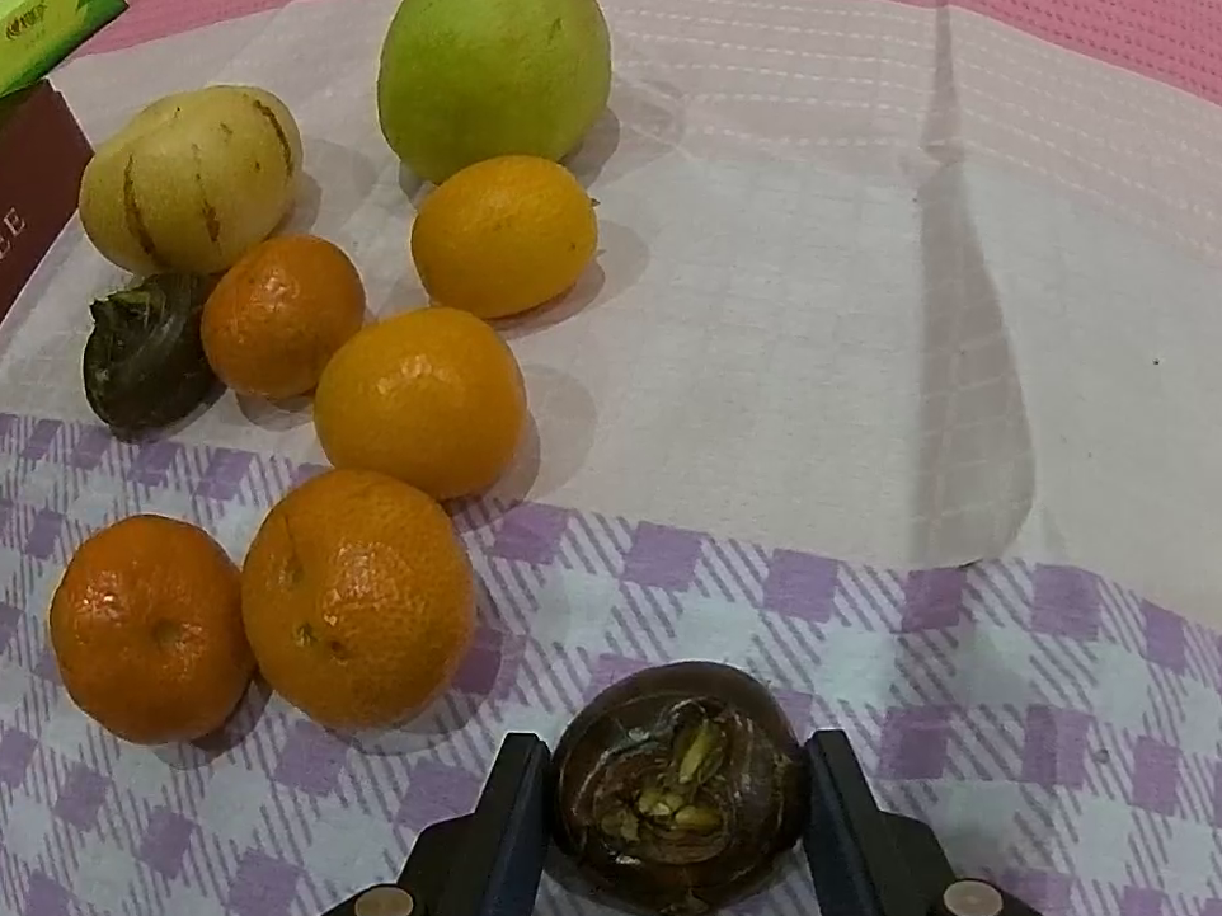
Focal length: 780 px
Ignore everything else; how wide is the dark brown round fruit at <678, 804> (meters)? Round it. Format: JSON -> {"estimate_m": 0.04}
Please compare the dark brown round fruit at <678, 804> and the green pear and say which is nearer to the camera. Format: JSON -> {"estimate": "dark brown round fruit"}
